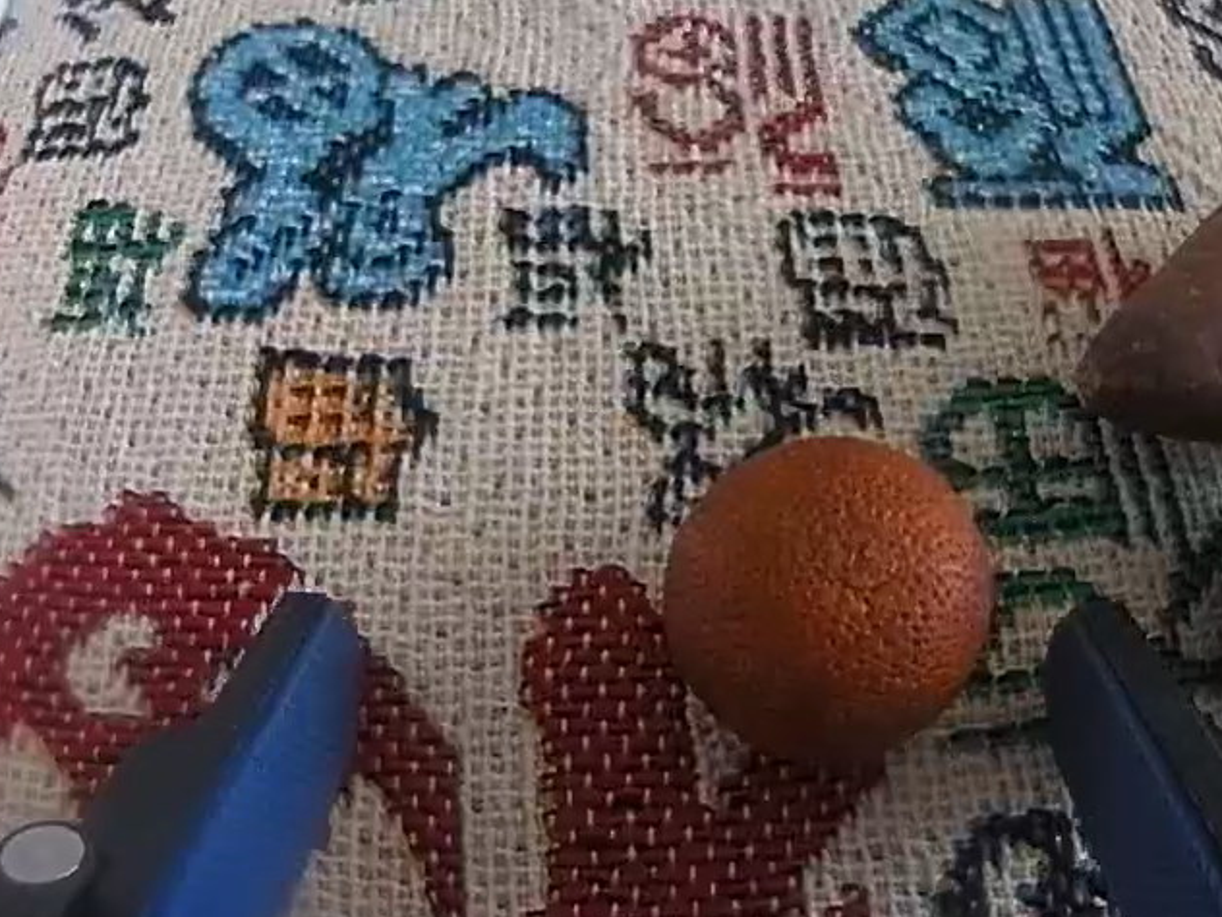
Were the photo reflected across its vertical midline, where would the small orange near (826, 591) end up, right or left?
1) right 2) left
2
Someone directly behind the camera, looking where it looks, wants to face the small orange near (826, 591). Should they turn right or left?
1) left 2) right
2
